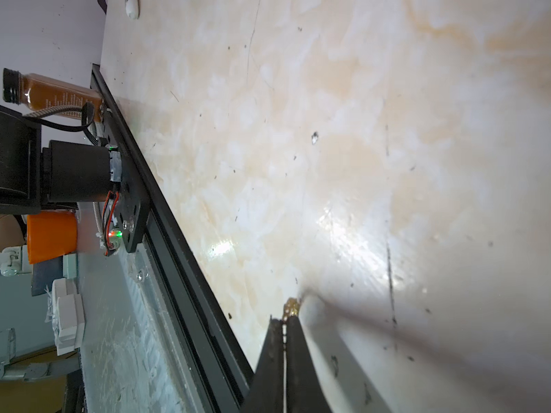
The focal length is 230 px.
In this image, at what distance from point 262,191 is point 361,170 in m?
0.06

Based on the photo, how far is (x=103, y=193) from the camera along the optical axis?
27.0 cm

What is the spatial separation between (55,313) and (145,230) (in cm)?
44.7

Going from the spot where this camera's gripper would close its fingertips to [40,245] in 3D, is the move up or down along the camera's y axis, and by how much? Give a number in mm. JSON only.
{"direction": "down", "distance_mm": 33}

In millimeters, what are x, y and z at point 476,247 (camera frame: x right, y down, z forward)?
(57, 11, 64)

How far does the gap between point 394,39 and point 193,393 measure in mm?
226

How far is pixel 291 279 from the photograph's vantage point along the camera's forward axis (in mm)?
112

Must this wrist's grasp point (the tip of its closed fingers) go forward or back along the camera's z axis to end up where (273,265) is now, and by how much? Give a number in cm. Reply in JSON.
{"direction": "forward", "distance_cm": 2.4}

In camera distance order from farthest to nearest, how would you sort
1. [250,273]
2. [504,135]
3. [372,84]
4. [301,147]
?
1. [250,273]
2. [301,147]
3. [372,84]
4. [504,135]

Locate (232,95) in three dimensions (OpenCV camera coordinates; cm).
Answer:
(-2.7, -6.5, 14.5)

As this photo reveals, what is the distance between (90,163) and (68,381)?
49.8 centimetres

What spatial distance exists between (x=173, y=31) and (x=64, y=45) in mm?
403

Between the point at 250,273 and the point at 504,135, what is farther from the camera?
the point at 250,273

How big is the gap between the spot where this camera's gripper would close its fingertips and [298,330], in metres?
0.01

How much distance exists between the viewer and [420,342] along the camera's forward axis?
2.91 inches

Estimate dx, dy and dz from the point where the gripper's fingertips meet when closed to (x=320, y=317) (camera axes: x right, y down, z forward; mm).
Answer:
(14, -3, 4)

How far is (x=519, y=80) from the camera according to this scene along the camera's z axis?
5.6 cm

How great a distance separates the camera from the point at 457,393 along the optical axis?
0.222ft

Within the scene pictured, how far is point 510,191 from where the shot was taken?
58 millimetres

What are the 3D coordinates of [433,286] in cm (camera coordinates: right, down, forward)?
(5.0, 2.4, 7.1)

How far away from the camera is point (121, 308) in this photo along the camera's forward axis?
0.30 meters

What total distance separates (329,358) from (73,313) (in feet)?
1.99

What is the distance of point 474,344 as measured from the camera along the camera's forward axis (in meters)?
0.06

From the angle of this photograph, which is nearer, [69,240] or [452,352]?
[452,352]

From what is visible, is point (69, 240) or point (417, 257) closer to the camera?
point (417, 257)

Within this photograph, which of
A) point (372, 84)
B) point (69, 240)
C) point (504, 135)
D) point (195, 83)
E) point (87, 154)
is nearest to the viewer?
point (504, 135)

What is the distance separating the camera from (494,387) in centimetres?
6.2
